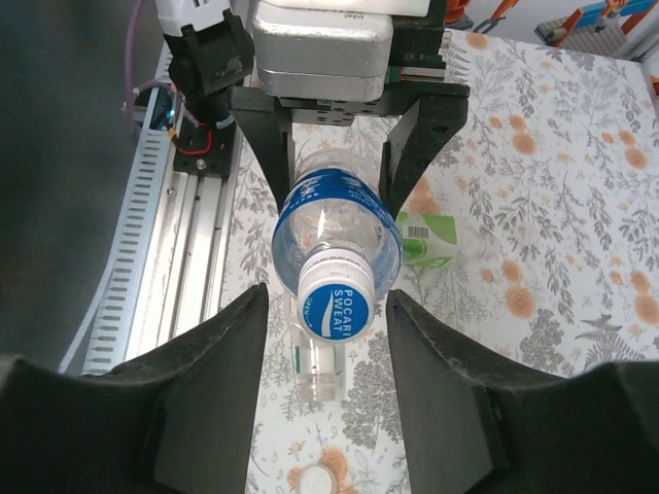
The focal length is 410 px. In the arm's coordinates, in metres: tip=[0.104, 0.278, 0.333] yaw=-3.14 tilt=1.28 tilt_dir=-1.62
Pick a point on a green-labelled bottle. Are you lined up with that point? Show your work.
Green-labelled bottle: at (427, 235)
Spot straight below the gripper: (326, 297)
Error right in the picture ≈ 0.163 m
Error up in the picture ≈ 0.160 m
Picture right, in the arm's axes = (cos(yaw), sin(yaw)) = (cos(-3.14), sin(-3.14)) = (-1.000, -0.002)
Picture up, in the arm's axes = (-sin(yaw), cos(yaw)) = (0.002, -1.000)
Move = error right · picture right + error up · picture up = 0.163 · (-1.000, -0.002) + 0.160 · (0.002, -1.000) = (-0.163, -0.160) m
New position = tip + move = (0.104, 0.278) + (-0.163, -0.160) = (-0.059, 0.118) m
Distance to move = √((-0.163)² + (-0.160)²) = 0.228 m
Lined up (within 0.02 m)? 0.228 ≥ 0.02, so no
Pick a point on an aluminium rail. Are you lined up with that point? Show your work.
Aluminium rail: at (197, 258)
Spot straight below the gripper: (326, 297)
Error right in the picture ≈ -0.101 m
Error up in the picture ≈ 0.133 m
Picture right, in the arm's axes = (cos(yaw), sin(yaw)) = (cos(-3.14), sin(-3.14)) = (-1.000, -0.002)
Picture up, in the arm's axes = (-sin(yaw), cos(yaw)) = (0.002, -1.000)
Move = error right · picture right + error up · picture up = -0.101 · (-1.000, -0.002) + 0.133 · (0.002, -1.000) = (0.101, -0.133) m
New position = tip + move = (0.104, 0.278) + (0.101, -0.133) = (0.205, 0.145) m
Distance to move = √(0.101² + (-0.133)²) = 0.167 m
Lined up (within 0.02 m)? 0.167 ≥ 0.02, so no
